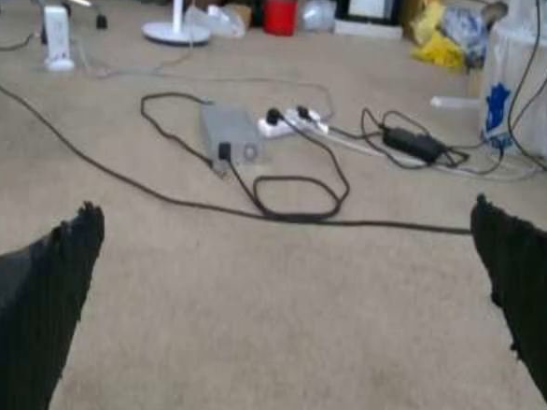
Checking: how far is pixel (472, 398) from my camera right now?
Around 604 millimetres.
Work out how far pixel (265, 187) is from the camera's viewpoint.
Around 1031 millimetres.
What depth would a depth sensor at the camera report for pixel (505, 165)?
Around 1344 millimetres.
How much is the distance from pixel (83, 84) to pixel (40, 122)?
Around 343 millimetres.
Measure the straight-line distance from pixel (444, 163) to pixel (505, 165).
Around 201 millimetres.
Assess if pixel (83, 84) is at a larger distance from the camera than pixel (40, 122). True or false?
True.
Pixel (444, 163) or pixel (78, 383), which one's closer?
Pixel (78, 383).
